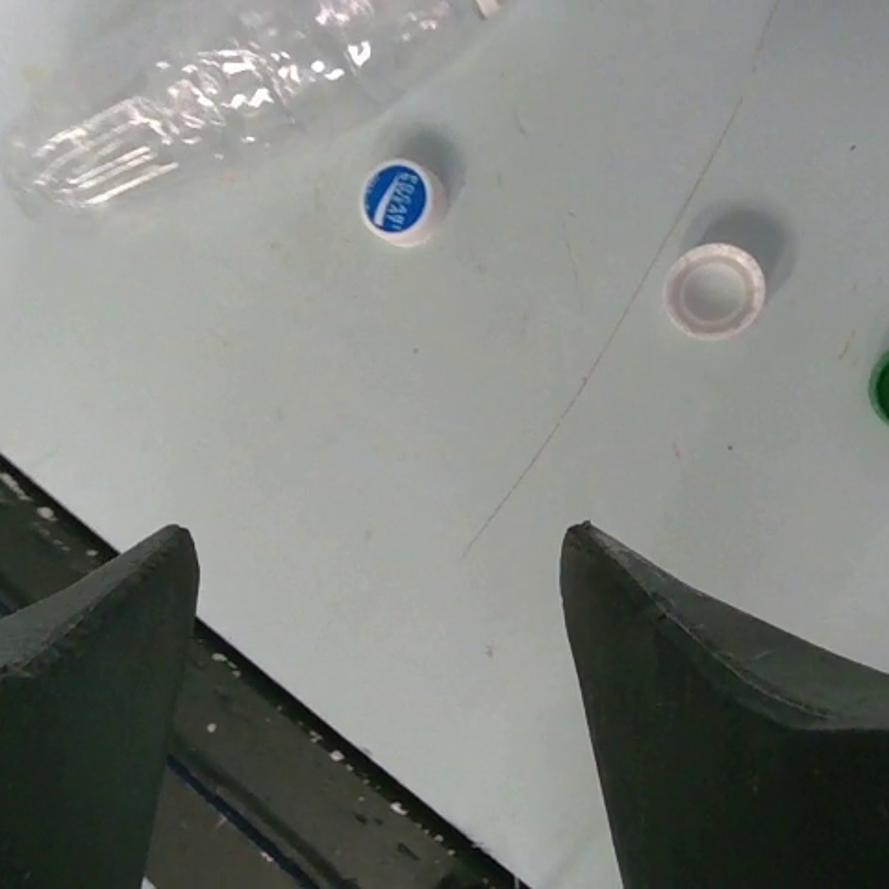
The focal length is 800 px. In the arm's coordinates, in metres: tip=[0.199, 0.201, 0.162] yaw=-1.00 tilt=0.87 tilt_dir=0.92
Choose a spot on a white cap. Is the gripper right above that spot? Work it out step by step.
White cap: at (713, 278)
Where the gripper would land: (540, 462)
Offset right in the image ≈ 0.059 m
Offset up in the image ≈ 0.063 m
Image right, in the arm's axes = (cos(yaw), sin(yaw)) = (cos(-1.00), sin(-1.00)) = (0.540, -0.841)
Image up, in the arm's axes = (-sin(yaw), cos(yaw)) = (0.841, 0.540)
Move = offset right * image right + offset up * image up = 0.059 * (0.540, -0.841) + 0.063 * (0.841, 0.540) = (0.085, -0.016) m
Target = tip + move = (0.199, 0.201) + (0.085, -0.016) = (0.284, 0.185) m
Distance to move = sqrt(0.085^2 + (-0.016)^2) = 0.086 m
Lined up (within 0.02 m)? 0.086 >= 0.02, so no
